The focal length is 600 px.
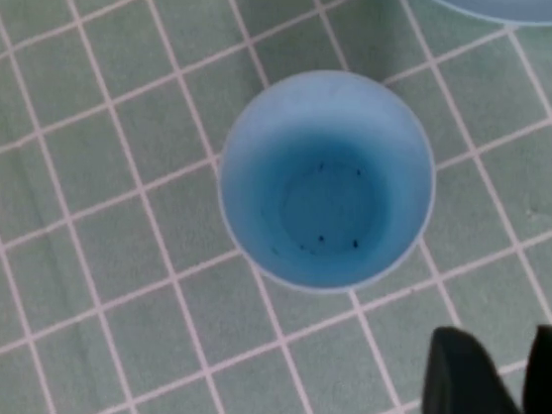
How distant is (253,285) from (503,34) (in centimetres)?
17.2

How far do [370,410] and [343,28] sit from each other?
0.187 m

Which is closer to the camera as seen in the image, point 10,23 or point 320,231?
point 320,231

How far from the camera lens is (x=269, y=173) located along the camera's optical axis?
0.275 m

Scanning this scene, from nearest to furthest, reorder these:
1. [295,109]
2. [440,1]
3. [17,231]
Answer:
[295,109]
[440,1]
[17,231]

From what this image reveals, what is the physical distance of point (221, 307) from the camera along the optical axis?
29.5 centimetres

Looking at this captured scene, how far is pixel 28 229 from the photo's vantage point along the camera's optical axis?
0.304 m

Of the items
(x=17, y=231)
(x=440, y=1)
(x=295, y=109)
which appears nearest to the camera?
(x=295, y=109)

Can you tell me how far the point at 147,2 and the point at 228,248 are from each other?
0.134 metres

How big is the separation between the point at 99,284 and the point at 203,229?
58 millimetres

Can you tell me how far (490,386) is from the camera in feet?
0.301

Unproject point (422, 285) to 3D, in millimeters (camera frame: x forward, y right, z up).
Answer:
(291, 70, -38)

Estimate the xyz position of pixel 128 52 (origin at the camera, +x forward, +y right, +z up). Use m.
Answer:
(0.306, -0.076, 0.079)

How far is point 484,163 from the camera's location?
287mm

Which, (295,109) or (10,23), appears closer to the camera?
(295,109)

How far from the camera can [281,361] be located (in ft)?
0.967

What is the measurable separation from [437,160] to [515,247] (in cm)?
5.3

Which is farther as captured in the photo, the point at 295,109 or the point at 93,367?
the point at 93,367

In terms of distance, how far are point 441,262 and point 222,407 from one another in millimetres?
127

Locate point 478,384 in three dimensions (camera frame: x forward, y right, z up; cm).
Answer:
(9.2, 3.0, -2.7)

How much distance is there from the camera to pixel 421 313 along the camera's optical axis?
289mm

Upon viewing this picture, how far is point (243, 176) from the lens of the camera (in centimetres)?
23.9

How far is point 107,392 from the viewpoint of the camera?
0.290 m
